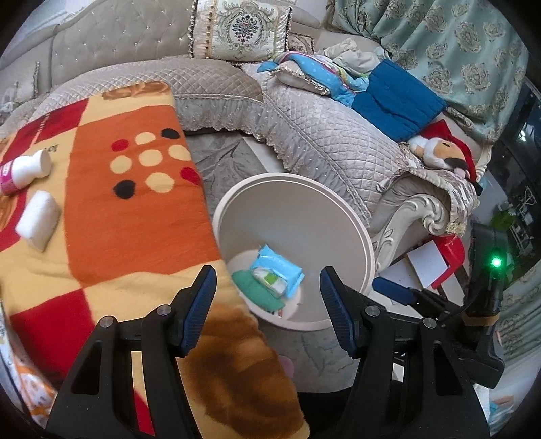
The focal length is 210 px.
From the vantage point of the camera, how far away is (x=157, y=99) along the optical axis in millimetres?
328

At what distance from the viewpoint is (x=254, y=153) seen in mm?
1114

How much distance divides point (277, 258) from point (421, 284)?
2.009 feet

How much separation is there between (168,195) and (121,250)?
77mm

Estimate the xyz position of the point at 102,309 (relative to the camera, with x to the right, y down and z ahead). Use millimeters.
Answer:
(-133, 72, 117)

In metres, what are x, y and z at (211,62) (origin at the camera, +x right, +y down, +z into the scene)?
(-0.325, -0.917, 0.922)

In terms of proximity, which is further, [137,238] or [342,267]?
[342,267]

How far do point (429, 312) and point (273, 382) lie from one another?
160 millimetres

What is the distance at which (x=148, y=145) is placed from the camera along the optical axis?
9.43 inches

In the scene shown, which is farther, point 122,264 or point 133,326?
point 122,264

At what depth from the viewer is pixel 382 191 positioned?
1.873 ft

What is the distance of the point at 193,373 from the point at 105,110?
460 mm

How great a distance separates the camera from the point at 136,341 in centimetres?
6.0

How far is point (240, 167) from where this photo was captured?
101.5 centimetres

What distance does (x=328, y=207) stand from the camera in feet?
1.281

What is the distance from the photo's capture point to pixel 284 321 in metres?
0.223

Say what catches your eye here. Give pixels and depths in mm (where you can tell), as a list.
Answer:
- white block (37, 220)
- round beige trash bin (352, 216): 364 mm
- blue packet (284, 270): 470 mm
- teal cloth (252, 285): 439 mm
- green-and-white tissue pack (269, 279): 433 mm
- pink label (6, 179)
